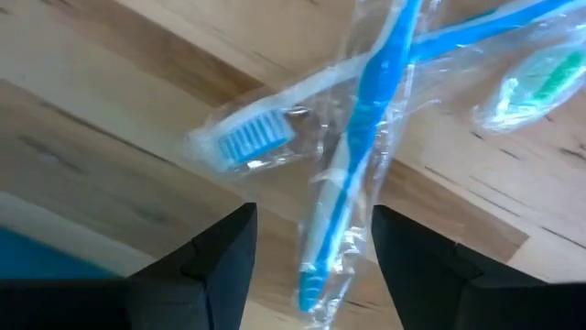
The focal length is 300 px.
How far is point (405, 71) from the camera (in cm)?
10.6
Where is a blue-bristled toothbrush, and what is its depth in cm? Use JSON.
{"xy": [389, 53], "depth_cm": 9.8}
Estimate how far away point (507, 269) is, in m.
0.06
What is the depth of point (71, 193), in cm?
12.1
